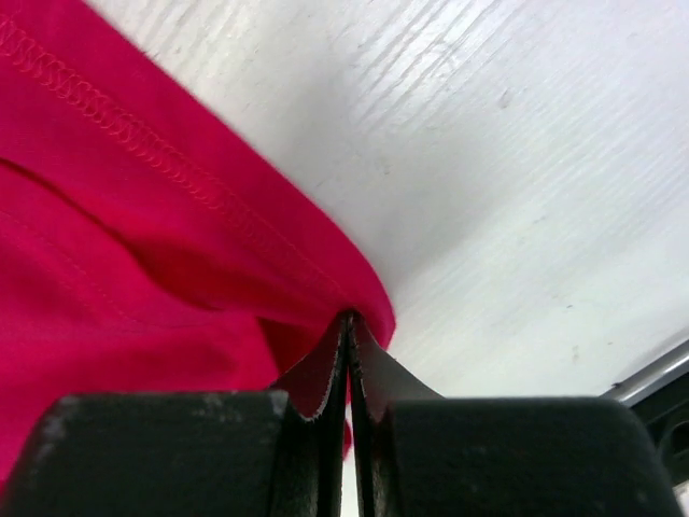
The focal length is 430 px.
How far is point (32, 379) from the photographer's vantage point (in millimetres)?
145

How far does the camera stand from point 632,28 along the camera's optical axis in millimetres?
113

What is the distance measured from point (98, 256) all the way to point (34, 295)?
25 millimetres

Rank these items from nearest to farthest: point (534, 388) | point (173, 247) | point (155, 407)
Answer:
point (155, 407)
point (173, 247)
point (534, 388)

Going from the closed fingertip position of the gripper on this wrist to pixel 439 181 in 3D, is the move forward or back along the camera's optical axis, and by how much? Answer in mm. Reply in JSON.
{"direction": "back", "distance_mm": 19}

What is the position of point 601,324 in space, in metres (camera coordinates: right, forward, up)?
(0.102, 0.173, -0.024)

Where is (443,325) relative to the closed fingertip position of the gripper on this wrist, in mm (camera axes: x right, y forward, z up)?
(36, 13, -5)

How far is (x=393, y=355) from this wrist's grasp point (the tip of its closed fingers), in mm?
31

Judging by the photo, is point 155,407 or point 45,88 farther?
point 45,88

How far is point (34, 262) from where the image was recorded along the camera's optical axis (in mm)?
121

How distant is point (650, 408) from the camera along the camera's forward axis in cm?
19.9

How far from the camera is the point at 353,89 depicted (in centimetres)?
11.4

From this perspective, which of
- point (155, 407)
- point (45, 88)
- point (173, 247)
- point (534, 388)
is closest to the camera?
point (155, 407)

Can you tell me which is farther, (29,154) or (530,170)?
(530,170)

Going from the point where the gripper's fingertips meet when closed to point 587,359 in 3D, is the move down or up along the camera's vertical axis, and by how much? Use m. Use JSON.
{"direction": "down", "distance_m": 0.023}

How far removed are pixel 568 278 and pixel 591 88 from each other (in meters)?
0.068

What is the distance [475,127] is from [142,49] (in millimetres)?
90

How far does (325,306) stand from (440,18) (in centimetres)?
8.9

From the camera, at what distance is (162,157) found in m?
0.112

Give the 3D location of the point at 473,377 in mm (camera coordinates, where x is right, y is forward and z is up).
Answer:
(51, 181, -48)

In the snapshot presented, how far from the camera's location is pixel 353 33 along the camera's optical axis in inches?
4.19

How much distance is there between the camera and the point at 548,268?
15.4cm

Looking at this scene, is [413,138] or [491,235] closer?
[413,138]

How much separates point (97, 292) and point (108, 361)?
1.24 inches

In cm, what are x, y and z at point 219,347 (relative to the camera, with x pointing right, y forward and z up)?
(-4.6, 14.6, -2.8)

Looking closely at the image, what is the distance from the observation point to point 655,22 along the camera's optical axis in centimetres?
11.3

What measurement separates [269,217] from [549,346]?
127 millimetres
